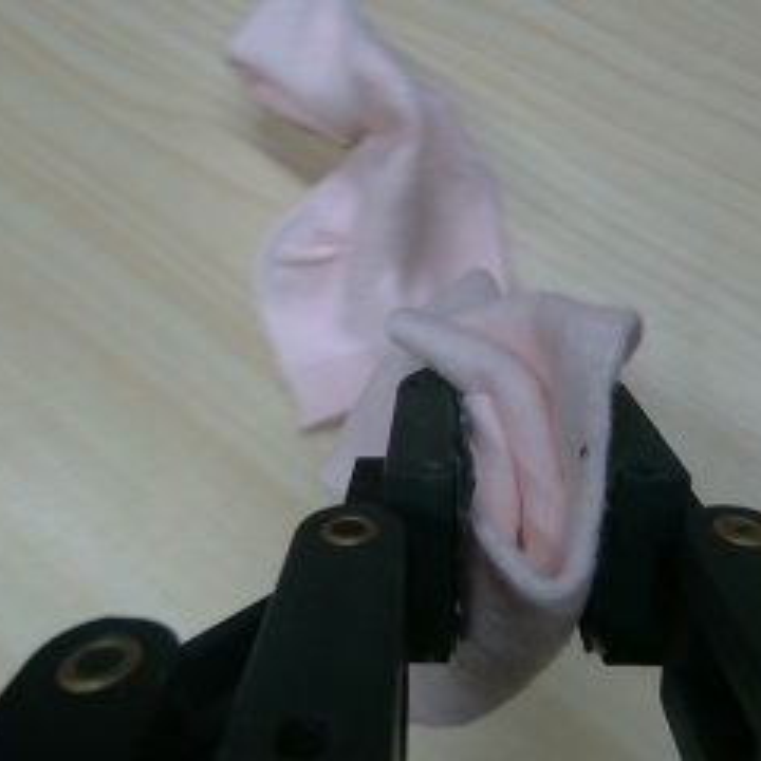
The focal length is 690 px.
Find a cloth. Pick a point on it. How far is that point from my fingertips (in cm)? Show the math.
Where the fingertips would meet: at (500, 420), depth ~ 11.2 cm
Cloth: at (388, 229), depth ~ 19.3 cm
Ahead = object depth - fingertip depth = 19.3 - 11.2 = 8.1 cm
Right of the fingertips ~ -2.5 cm
Down from the fingertips ~ -4.9 cm
Total distance = sqrt(ahead**2 + right**2 + down**2) = sqrt(8.1**2 + (-2.5)**2 + (-4.9)**2) = 9.8 cm
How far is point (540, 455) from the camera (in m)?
0.091
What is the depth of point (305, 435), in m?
0.199
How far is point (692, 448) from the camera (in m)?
0.190
